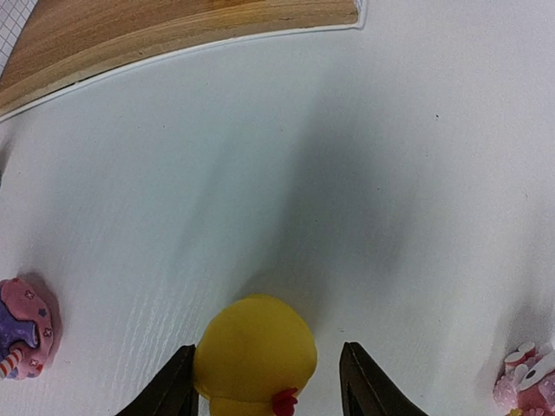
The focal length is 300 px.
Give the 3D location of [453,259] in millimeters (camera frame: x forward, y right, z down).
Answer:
(119, 84, 24)

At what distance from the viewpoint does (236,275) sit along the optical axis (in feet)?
0.421

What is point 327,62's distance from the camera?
148mm

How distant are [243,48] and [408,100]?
0.317ft

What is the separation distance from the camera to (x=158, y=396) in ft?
0.203

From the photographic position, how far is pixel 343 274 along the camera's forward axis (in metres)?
0.124

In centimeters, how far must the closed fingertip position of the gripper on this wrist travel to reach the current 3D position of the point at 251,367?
2.5

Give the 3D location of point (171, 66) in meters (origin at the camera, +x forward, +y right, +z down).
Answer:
(0.159, -0.060, -0.085)

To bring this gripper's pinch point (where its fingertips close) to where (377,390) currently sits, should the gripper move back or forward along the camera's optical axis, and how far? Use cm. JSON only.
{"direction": "back", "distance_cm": 3.0}

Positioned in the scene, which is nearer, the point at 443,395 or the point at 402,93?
the point at 443,395

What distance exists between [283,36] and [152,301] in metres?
0.160

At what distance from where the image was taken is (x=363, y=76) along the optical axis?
0.472 ft

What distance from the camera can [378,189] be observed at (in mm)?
130

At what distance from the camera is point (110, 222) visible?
14.0cm

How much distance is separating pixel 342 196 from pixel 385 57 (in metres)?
0.087

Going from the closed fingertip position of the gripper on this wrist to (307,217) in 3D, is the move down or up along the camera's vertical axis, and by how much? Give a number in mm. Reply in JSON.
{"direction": "up", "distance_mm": 48}

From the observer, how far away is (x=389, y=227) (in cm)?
12.6

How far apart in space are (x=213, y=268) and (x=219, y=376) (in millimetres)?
62

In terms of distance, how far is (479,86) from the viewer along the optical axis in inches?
5.38

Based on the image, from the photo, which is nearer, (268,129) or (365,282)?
(365,282)

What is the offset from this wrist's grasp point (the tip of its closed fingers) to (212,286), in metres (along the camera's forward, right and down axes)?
(0.035, -0.025, -0.017)

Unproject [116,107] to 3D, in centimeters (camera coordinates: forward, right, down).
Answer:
(15.6, -9.3, -6.1)

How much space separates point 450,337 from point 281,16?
0.188 m

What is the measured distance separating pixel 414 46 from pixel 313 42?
6.1 centimetres

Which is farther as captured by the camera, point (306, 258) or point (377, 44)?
point (377, 44)
